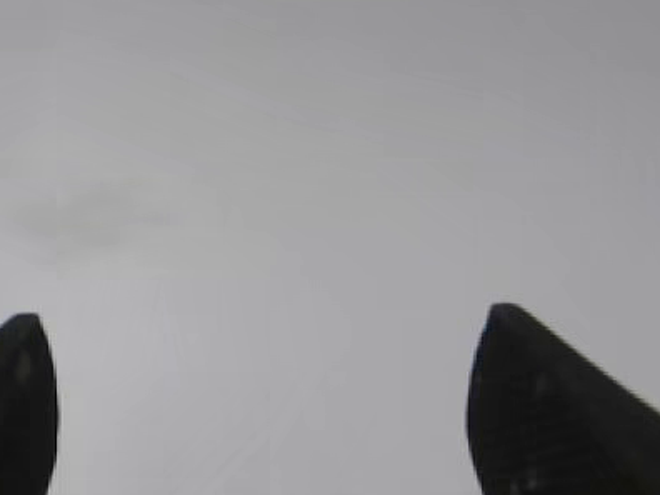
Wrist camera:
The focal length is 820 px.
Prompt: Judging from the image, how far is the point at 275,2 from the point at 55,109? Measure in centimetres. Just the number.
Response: 10.7

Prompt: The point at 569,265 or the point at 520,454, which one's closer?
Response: point at 520,454

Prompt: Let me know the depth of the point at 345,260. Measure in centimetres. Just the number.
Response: 31.7

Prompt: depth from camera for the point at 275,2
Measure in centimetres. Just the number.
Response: 35.7

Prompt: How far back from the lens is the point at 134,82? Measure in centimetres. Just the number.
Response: 33.9

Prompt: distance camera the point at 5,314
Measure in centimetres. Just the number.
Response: 30.1

